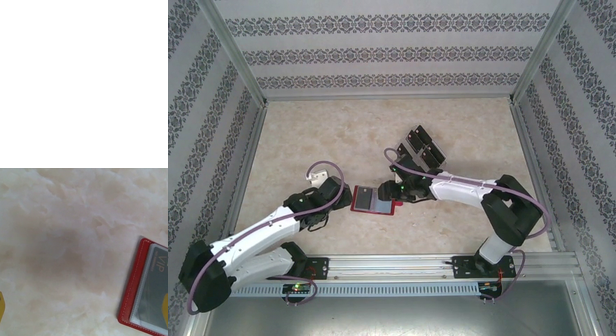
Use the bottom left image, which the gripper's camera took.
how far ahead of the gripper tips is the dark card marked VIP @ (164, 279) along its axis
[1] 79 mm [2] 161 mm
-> [1] 79 mm
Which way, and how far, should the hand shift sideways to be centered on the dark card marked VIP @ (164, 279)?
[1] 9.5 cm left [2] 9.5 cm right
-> [2] 9.5 cm right
